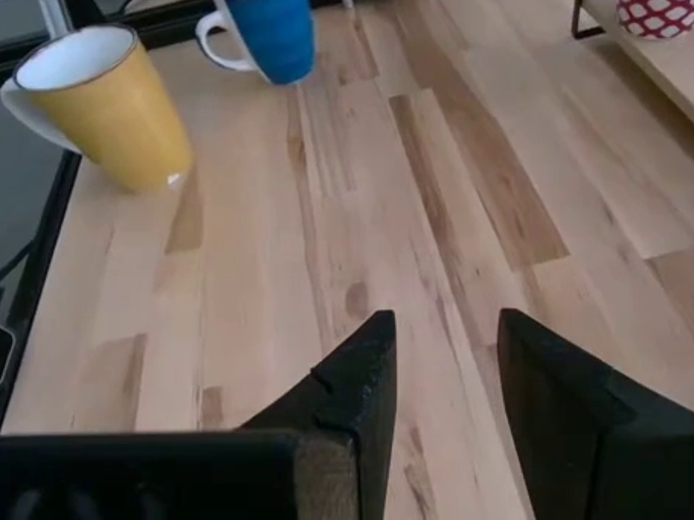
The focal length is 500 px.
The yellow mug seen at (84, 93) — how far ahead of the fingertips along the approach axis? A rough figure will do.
11 inches
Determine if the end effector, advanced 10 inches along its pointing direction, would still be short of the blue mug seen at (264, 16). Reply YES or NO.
YES
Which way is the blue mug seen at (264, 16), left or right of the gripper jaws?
Left
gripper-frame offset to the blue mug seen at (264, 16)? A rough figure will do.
Left 6 inches; up 4 inches; forward 16 inches
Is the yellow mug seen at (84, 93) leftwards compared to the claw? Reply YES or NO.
YES
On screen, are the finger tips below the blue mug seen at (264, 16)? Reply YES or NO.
YES
